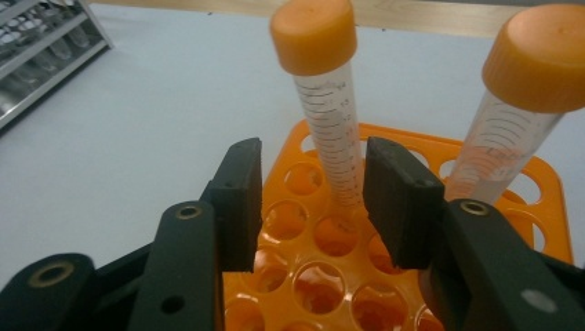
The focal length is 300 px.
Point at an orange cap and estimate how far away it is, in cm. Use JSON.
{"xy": [311, 24], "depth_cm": 6.9}
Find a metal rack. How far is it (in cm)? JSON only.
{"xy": [21, 93], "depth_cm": 26.8}
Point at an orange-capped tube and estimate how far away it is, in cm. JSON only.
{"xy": [534, 62], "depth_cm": 5.5}
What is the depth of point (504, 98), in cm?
6.3
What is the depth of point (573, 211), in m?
0.167
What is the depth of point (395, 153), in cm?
8.6
